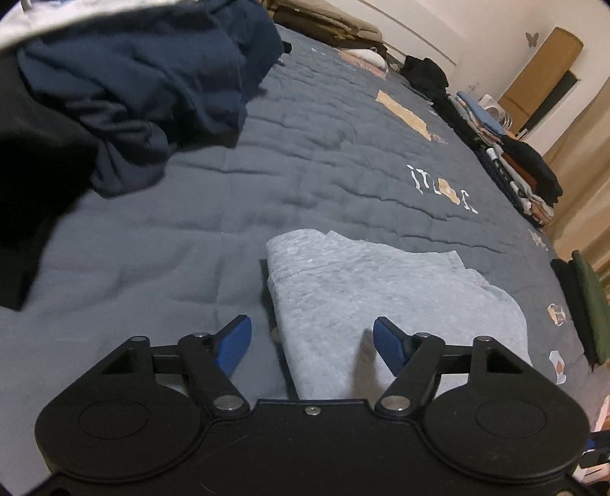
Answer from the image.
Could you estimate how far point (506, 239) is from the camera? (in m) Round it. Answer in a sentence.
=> Along the camera's viewing axis, point (506, 239) is 0.50 meters out.
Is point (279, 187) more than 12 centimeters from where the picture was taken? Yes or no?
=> yes
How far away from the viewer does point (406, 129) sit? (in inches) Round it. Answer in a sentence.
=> The camera sees point (406, 129) at a depth of 24 inches.
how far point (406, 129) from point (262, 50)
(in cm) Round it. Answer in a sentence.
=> Taking depth into account, point (406, 129) and point (262, 50) are 43 centimeters apart.
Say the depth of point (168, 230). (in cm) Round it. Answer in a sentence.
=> The distance between the lens and point (168, 230) is 16 centimeters.
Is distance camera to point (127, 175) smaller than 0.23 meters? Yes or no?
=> yes
